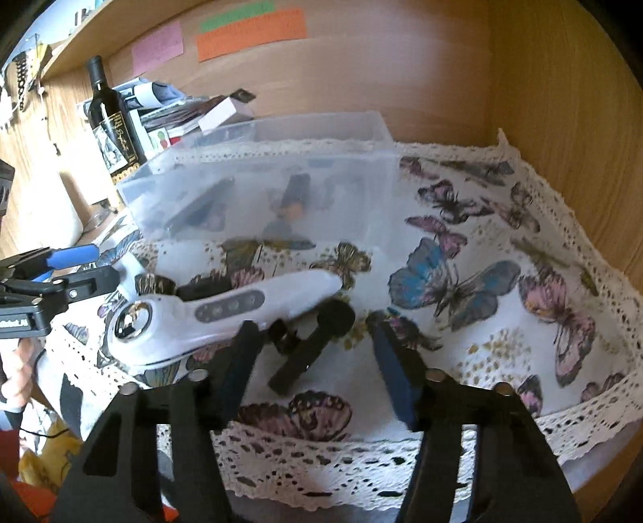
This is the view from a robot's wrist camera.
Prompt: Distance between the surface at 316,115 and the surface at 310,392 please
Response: 27.4 cm

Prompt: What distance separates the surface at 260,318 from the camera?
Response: 12.7 cm

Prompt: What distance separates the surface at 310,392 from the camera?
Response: 11.0 cm

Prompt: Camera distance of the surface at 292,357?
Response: 11.6 cm

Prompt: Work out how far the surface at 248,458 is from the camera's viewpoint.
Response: 8.4 cm

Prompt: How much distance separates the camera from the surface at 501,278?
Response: 12.1 cm

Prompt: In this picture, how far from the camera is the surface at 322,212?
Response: 17.2 cm

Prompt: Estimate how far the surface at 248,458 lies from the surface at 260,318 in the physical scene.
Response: 7.3 cm

